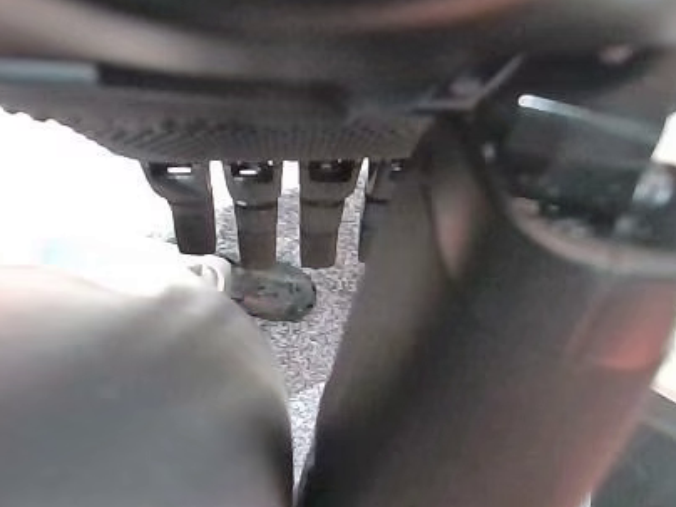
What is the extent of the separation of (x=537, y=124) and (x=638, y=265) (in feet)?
0.06

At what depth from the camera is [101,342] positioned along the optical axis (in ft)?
0.21

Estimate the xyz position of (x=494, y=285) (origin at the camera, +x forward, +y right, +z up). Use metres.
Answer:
(0.057, 0.017, -0.004)

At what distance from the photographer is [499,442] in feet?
0.21

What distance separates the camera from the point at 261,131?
0.07m

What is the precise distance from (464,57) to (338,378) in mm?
50

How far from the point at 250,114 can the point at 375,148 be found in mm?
21

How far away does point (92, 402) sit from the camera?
5.9 cm

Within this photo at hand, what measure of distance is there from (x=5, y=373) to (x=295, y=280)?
1.732 feet

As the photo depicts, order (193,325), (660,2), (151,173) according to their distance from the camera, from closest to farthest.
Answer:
(660,2)
(193,325)
(151,173)

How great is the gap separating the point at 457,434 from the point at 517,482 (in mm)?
11

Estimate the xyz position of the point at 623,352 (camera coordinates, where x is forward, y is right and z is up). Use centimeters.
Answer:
(5.9, 3.2, -1.1)

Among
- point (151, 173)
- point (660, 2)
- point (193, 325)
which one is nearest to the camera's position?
point (660, 2)

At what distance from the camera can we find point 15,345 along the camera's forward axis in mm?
59

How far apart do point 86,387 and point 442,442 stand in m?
0.05

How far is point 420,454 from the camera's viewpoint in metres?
0.07

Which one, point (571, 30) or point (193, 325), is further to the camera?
point (193, 325)

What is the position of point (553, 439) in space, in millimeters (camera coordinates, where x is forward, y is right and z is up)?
(64, 27, -23)

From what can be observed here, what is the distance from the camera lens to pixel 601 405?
62 mm

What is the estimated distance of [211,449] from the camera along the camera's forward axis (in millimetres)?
68

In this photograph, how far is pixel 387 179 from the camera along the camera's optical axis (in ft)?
0.41

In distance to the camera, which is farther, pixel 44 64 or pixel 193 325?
pixel 193 325

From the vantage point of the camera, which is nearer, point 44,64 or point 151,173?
point 44,64
